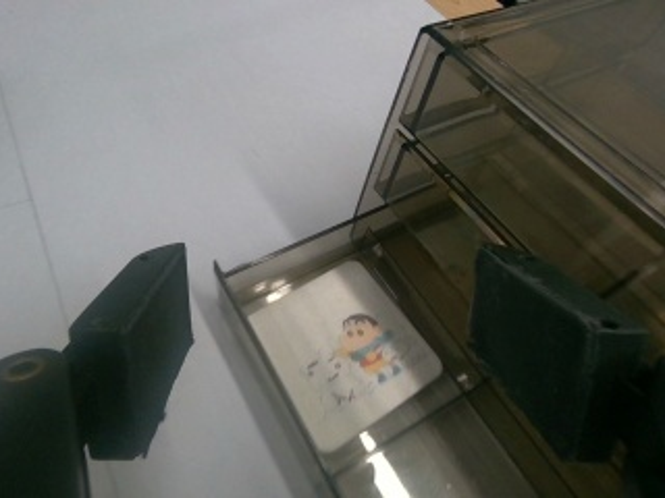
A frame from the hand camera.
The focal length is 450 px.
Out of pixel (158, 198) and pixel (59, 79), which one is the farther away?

pixel (59, 79)

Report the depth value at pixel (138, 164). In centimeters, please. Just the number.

21.3

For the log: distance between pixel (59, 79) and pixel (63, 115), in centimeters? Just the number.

3.0

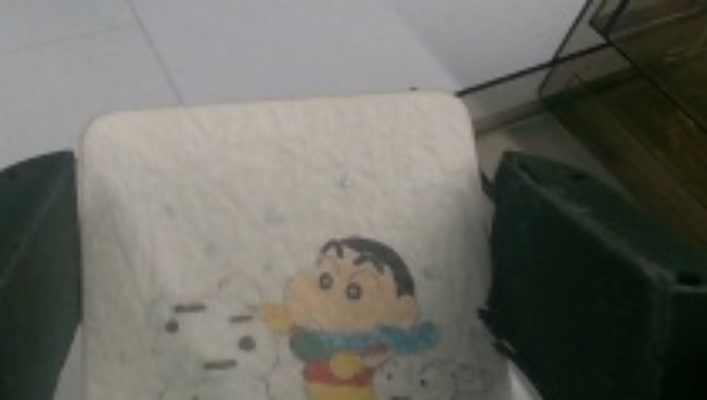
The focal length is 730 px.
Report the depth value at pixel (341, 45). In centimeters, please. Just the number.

27.5

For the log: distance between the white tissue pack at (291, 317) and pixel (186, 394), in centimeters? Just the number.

1.5

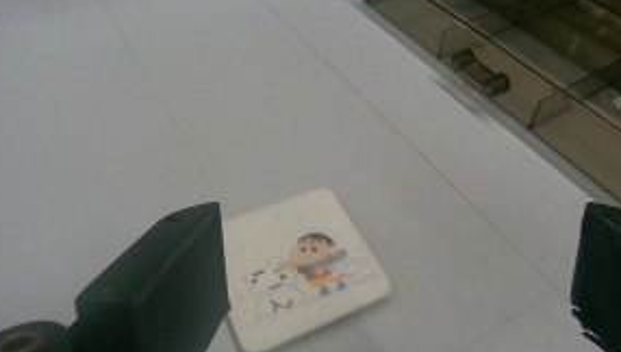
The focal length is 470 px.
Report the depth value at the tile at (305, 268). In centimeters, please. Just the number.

17.6

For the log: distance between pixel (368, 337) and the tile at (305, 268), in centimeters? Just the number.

3.4

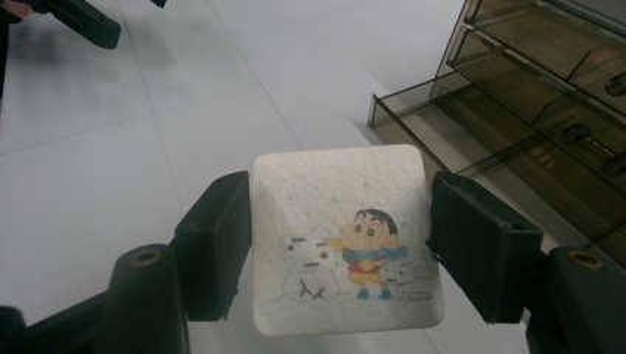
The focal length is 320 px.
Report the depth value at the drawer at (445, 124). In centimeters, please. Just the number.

25.4

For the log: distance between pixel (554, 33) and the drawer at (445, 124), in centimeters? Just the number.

9.4

